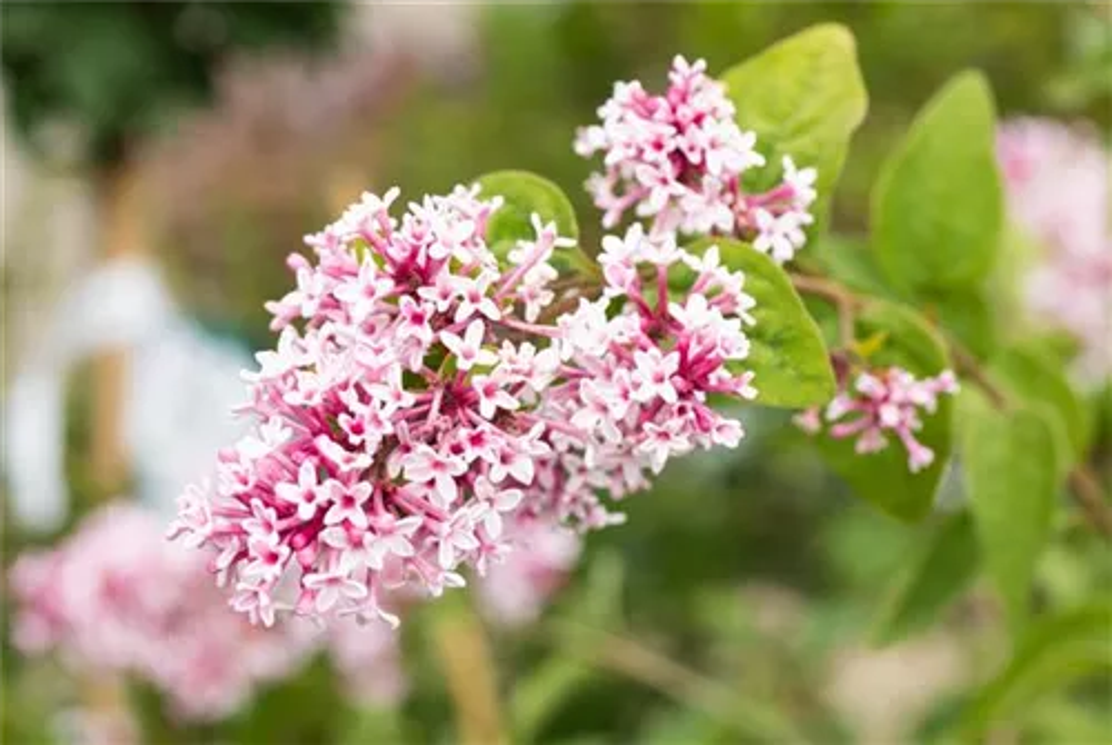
What's the distance between the white-pink flower at [690, 167] and the pink lilac flower cluster at [457, 403]? 5.6 cm
What's the distance between the surface at [730, 323] and the green leaf at [1008, 492]? 10.5 cm
What's the distance between the surface at [414, 468] and the surface at [470, 550]? 1.4 cm
Looking at this photo, what's the depth of the white-pink flower at [690, 167]? 38.7 cm
which of the pink lilac flower cluster at [457, 403] and the green leaf at [1008, 492] does the camera see from farther away the green leaf
Where along the depth axis is the surface at [414, 468], counting from the camera? 35.6 cm
Give me the range from the camera to the surface at [470, 550]. 35.8 cm
I'd like the distance from the camera to the surface at [454, 348]. 35.6 cm
